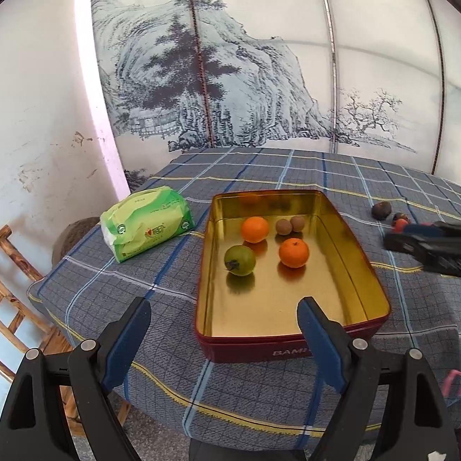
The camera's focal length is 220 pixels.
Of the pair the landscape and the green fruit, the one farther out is the landscape.
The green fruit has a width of 37 mm.
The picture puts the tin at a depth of 208 mm.
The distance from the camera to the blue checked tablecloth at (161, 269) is 283 mm.
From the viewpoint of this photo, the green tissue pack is 301 mm away.
